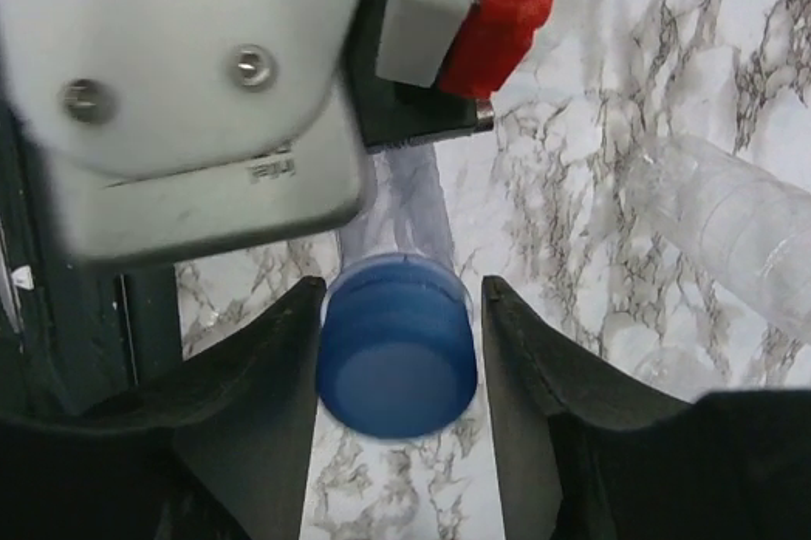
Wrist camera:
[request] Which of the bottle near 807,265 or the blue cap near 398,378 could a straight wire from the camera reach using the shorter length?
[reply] The blue cap
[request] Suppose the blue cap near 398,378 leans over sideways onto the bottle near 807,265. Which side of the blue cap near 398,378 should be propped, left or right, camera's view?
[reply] Right
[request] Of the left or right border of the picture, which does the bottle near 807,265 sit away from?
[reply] Left
